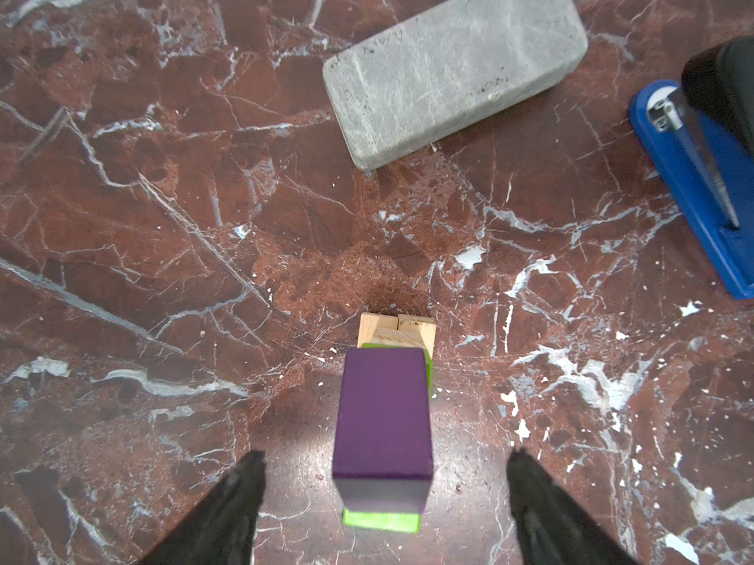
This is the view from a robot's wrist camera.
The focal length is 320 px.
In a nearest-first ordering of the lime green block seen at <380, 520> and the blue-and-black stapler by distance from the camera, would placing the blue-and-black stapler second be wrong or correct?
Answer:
correct
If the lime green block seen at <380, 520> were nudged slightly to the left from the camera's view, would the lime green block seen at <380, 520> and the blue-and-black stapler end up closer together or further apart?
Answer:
further apart
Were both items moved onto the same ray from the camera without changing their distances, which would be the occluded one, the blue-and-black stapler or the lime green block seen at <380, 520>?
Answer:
the blue-and-black stapler
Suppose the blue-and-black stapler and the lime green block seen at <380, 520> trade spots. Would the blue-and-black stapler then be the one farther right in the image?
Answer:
no
